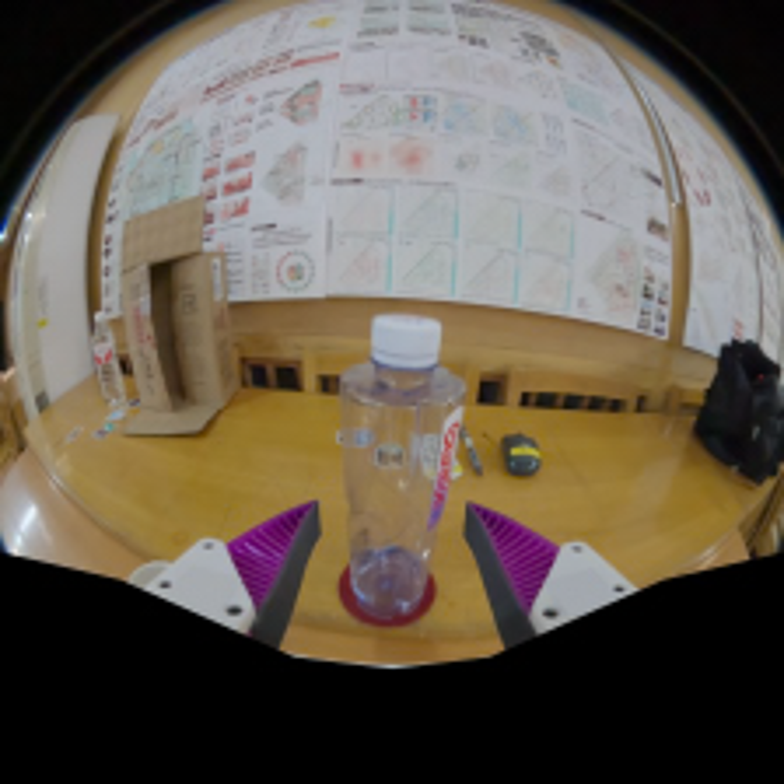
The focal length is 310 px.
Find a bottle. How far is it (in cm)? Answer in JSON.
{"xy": [400, 411], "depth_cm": 13.0}
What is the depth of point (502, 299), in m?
0.55
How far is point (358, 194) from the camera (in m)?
0.50
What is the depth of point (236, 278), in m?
0.57
